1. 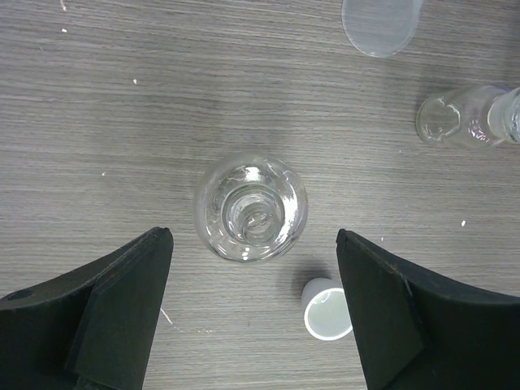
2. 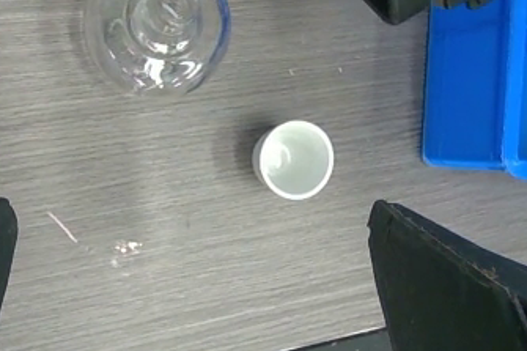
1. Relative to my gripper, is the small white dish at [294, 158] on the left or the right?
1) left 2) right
2
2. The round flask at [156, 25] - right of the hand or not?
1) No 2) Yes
1
